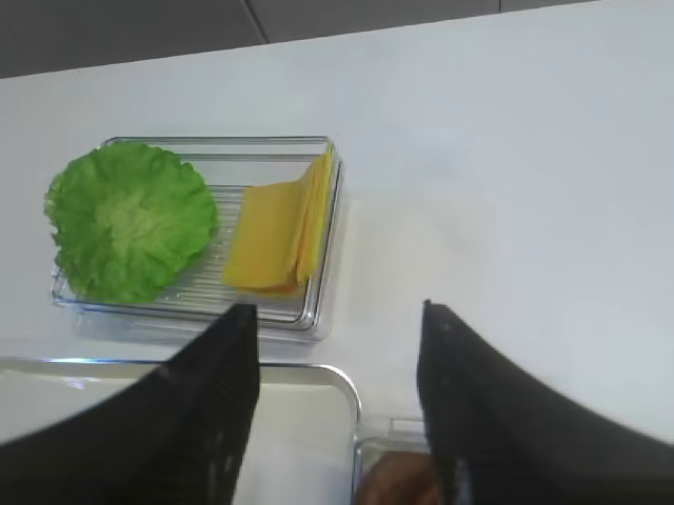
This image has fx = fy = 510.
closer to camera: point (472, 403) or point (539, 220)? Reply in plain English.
Out of point (472, 403) and point (539, 220), closest to the camera is point (472, 403).

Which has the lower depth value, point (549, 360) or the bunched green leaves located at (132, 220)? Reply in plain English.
In the comparison between point (549, 360) and the bunched green leaves located at (132, 220), the closer to the camera is point (549, 360).

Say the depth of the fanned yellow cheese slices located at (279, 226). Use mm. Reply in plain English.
The fanned yellow cheese slices located at (279, 226) has a depth from the camera of 378 mm.

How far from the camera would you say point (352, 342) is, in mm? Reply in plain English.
Point (352, 342) appears at a camera distance of 375 mm.

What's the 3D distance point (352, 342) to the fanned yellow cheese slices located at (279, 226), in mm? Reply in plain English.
Taking depth into account, point (352, 342) and the fanned yellow cheese slices located at (279, 226) are 100 mm apart.

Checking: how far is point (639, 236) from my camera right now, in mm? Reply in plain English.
In camera coordinates, point (639, 236) has a depth of 356 mm.

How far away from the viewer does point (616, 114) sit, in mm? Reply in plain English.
Seen from the camera, point (616, 114) lies at a depth of 397 mm.

